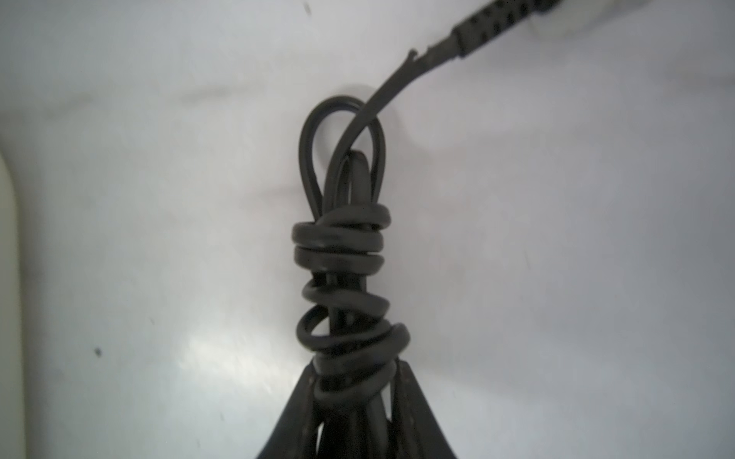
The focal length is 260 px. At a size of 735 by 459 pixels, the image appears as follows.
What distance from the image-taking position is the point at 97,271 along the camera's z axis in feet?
0.296

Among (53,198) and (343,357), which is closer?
(343,357)

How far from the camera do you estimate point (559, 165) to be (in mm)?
95

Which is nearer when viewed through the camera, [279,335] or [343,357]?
[343,357]

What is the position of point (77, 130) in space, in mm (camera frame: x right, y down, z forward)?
(-98, -31, 84)

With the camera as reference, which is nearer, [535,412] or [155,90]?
[155,90]

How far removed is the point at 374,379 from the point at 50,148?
127mm

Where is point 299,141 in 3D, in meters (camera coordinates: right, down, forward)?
(-0.022, -0.027, 0.083)

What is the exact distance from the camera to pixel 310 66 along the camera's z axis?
0.086m

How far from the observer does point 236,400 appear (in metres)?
0.101

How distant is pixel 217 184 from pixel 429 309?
89 mm

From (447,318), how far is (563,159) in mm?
68

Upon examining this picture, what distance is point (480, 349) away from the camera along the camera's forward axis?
104 mm

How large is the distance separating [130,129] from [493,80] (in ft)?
0.408

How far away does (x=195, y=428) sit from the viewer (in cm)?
10.1

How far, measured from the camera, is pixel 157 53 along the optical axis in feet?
0.270

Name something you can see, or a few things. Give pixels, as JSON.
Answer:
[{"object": "coiled cord", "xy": [342, 255]}, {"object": "white gun", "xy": [557, 16]}]

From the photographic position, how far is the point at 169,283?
93 millimetres
